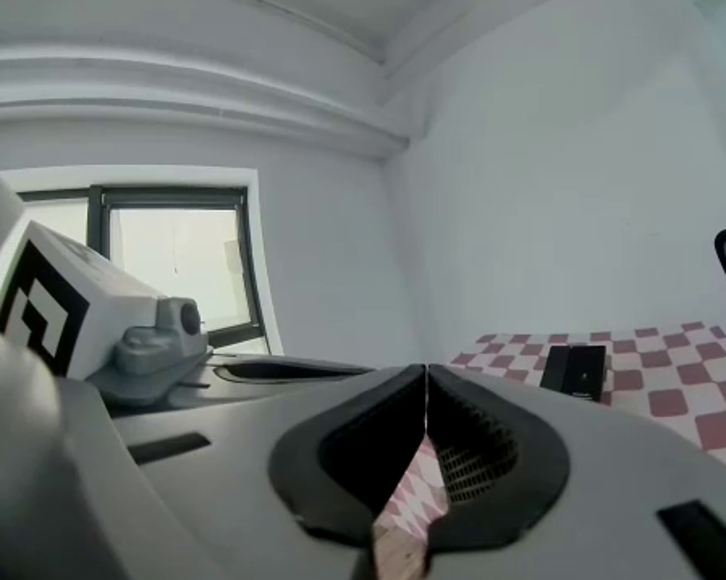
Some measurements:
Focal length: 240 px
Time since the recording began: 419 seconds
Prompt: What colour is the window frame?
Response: The window frame is dark grey.

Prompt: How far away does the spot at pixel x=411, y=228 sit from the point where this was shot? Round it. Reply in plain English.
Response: The camera sees the spot at pixel x=411, y=228 at a depth of 1.8 metres.

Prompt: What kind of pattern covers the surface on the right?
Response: It has a checkered pattern of pinkish-red and white squares.

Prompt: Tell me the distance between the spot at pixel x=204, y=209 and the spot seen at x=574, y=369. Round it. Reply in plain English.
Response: As the crow flies, the spot at pixel x=204, y=209 to the spot seen at x=574, y=369 is 1.9 metres.

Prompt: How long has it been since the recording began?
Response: 419 seconds

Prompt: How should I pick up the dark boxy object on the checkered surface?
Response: Grip it gently by its sides.

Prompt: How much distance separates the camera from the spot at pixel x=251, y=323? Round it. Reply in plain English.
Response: The z-distance from the camera to the spot at pixel x=251, y=323 is 1.6 metres.

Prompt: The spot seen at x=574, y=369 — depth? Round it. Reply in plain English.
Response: The range from the camera to the spot seen at x=574, y=369 is 0.4 metres.

